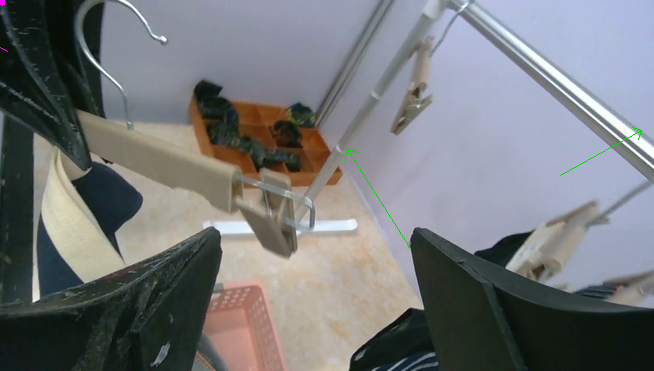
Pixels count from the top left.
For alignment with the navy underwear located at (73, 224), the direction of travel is left.
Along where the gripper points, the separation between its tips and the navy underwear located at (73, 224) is 3.0in.
